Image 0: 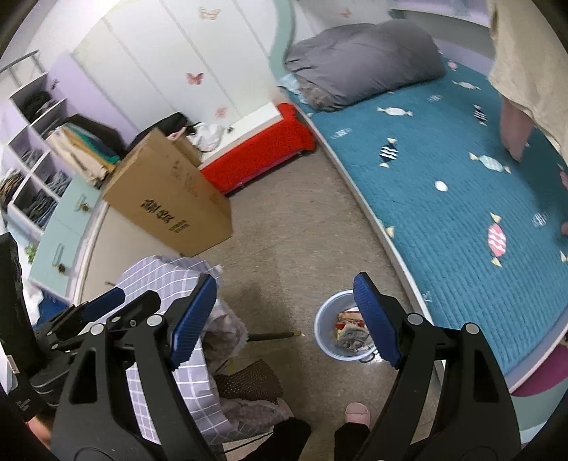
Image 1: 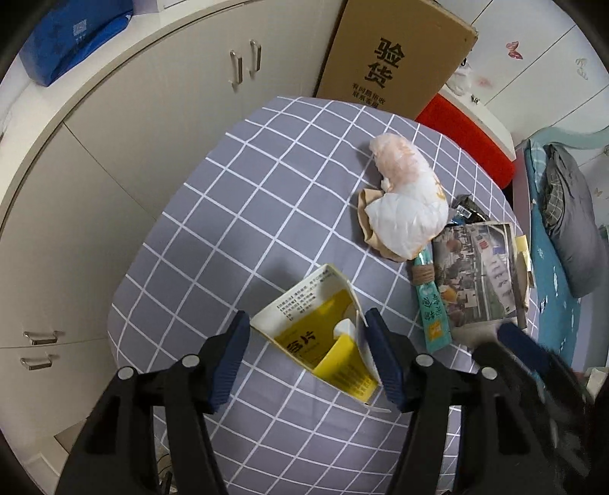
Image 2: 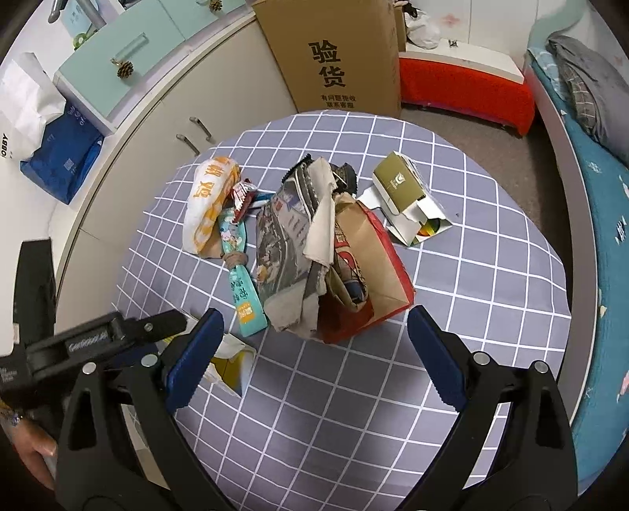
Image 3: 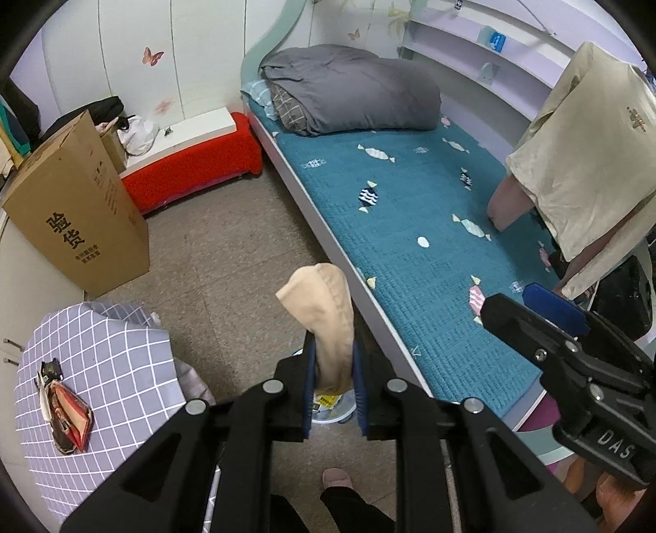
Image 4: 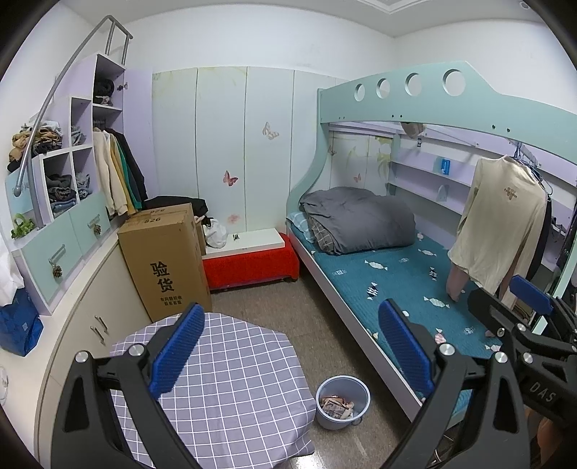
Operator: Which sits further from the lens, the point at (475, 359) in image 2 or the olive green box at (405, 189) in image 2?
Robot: the olive green box at (405, 189) in image 2
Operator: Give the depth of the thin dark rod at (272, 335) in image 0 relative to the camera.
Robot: 76 centimeters
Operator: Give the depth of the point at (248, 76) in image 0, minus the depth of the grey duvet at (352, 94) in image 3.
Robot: 45 centimeters
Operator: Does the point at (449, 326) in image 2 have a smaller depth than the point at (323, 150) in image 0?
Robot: yes
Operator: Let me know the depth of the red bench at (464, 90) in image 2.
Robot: 87 centimeters
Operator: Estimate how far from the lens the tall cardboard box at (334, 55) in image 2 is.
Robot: 69 centimeters
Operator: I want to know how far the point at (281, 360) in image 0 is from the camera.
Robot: 88 centimeters
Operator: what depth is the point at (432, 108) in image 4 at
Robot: 67 centimeters
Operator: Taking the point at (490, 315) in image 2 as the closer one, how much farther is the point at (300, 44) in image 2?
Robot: 50 centimeters
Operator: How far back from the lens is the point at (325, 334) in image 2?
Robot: 18 centimeters
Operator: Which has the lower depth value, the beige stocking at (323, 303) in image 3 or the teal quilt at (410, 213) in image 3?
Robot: the beige stocking
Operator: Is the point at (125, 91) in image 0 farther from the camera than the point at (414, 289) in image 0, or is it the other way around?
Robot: the point at (125, 91) in image 0
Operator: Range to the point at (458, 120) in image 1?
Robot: 93 centimeters
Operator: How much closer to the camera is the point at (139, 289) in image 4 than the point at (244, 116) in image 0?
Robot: 42 centimeters
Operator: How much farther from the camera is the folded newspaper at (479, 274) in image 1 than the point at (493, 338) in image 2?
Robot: 3 centimeters
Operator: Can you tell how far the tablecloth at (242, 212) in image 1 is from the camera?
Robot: 20 centimeters
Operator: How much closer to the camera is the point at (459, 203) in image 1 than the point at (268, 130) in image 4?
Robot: 141 centimeters
